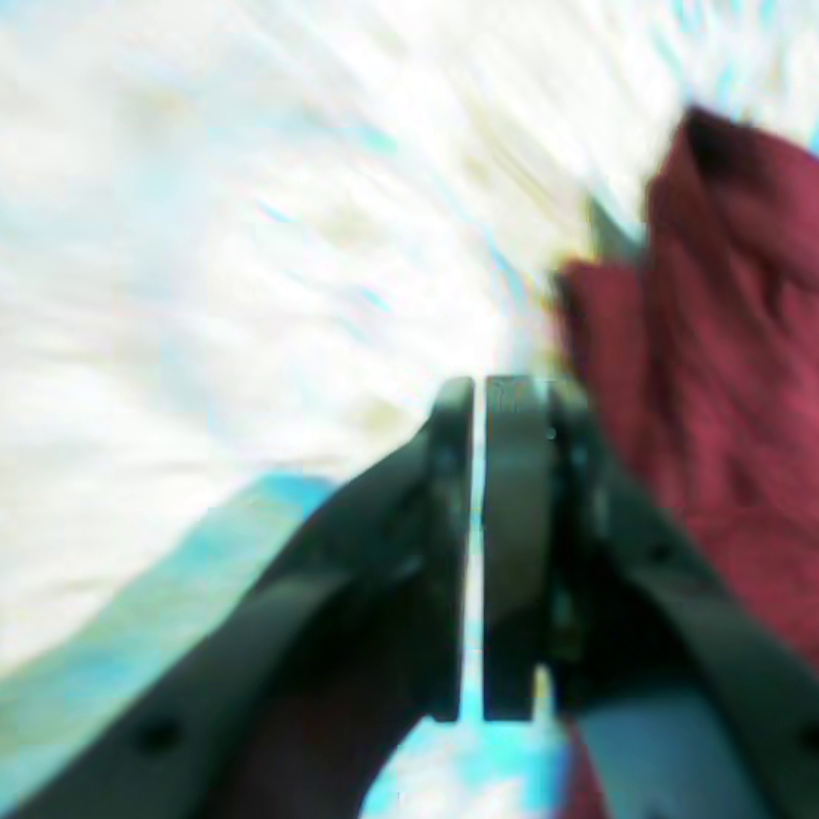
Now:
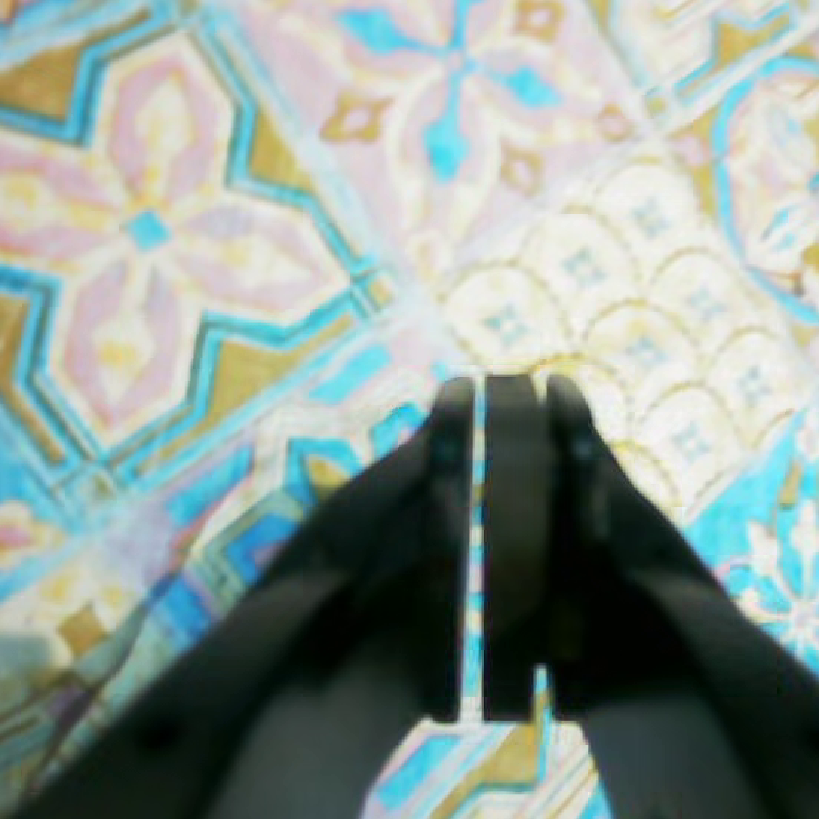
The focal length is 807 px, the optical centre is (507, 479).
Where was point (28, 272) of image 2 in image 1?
out of view
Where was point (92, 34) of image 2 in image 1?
out of view
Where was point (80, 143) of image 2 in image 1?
out of view
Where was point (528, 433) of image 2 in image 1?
on the gripper
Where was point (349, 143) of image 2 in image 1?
out of view
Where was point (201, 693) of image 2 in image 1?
on the gripper
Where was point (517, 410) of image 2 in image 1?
on the gripper
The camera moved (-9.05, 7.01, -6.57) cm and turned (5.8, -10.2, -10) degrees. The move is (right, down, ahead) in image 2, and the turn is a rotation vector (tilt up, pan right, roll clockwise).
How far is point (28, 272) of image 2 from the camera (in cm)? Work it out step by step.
Same point in image 1: out of view, so can't triangulate
Depth ≈ 16.0 cm
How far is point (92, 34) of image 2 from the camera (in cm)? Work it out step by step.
Same point in image 1: out of view, so can't triangulate
Depth ≈ 17.0 cm
